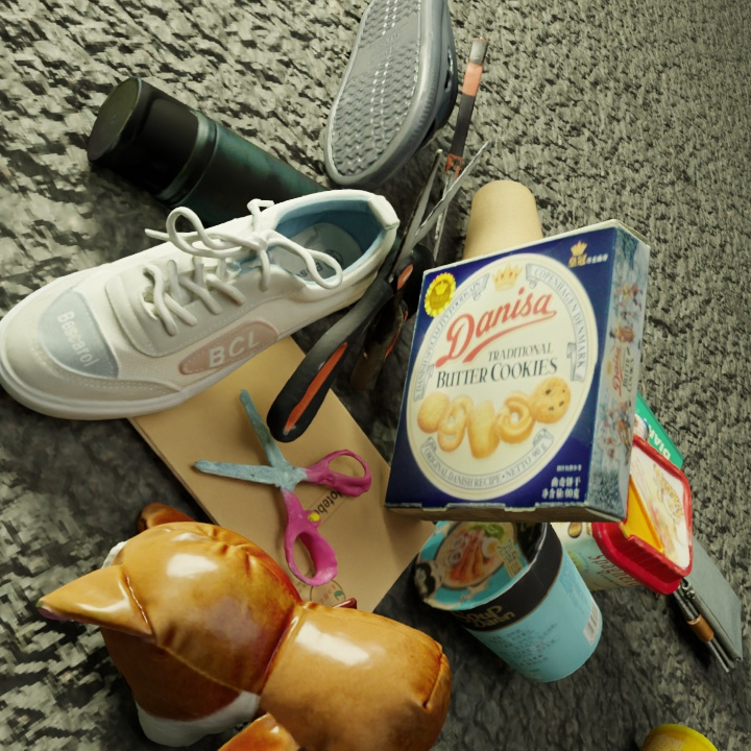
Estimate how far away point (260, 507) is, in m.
0.614
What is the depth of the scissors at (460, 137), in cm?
79.7
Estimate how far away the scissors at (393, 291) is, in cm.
60.6
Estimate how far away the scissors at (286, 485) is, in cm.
60.1
